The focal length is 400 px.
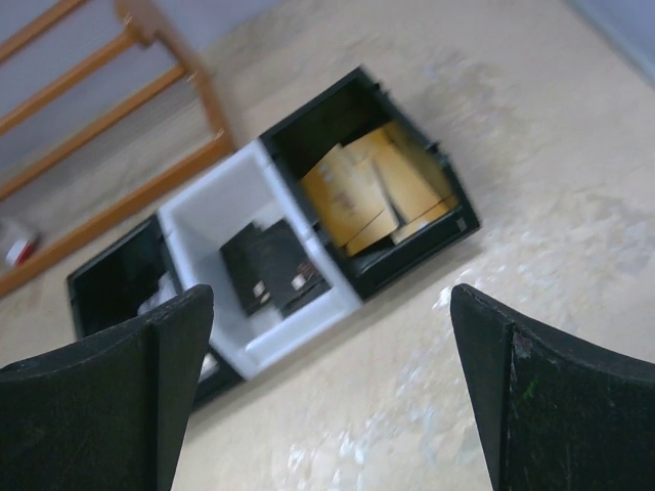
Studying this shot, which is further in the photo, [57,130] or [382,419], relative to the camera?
[57,130]

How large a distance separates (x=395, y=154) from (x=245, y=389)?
269 millimetres

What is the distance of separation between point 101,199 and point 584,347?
1.943 feet

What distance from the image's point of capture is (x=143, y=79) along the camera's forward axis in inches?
22.26

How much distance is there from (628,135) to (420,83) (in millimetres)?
205

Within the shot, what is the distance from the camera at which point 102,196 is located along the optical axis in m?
0.542

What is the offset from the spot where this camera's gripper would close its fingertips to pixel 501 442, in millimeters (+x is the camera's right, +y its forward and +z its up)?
(46, -43, -35)

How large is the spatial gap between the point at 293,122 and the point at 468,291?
0.285 meters

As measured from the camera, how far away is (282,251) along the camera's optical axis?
405 mm

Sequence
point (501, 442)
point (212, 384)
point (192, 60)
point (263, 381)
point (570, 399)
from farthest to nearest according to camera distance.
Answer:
point (192, 60)
point (263, 381)
point (212, 384)
point (501, 442)
point (570, 399)

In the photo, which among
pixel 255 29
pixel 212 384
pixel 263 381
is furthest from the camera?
pixel 255 29

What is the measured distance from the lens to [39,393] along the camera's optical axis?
6.2cm

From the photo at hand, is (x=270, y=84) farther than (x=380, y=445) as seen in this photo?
Yes

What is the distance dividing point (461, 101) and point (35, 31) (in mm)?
482

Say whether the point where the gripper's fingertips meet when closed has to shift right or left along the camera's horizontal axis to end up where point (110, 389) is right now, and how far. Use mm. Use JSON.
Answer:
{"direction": "left", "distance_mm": 45}

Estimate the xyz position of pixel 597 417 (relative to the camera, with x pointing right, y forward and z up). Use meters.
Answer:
(0.045, 0.067, -0.028)

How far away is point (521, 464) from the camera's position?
96 millimetres

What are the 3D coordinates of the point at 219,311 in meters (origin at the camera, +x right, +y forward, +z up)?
(-0.102, 0.356, -0.054)

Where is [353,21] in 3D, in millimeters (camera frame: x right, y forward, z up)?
(25, 506, 291)

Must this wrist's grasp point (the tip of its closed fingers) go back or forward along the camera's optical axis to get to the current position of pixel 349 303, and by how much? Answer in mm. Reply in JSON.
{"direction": "forward", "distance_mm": 188}

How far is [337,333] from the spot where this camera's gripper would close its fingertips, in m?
0.227

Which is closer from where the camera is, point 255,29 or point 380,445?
point 380,445

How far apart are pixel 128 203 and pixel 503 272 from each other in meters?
0.436

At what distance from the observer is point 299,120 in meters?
0.377

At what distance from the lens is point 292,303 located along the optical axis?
38.6 cm

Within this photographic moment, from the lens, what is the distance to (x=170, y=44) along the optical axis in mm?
446

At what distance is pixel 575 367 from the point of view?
0.074 meters
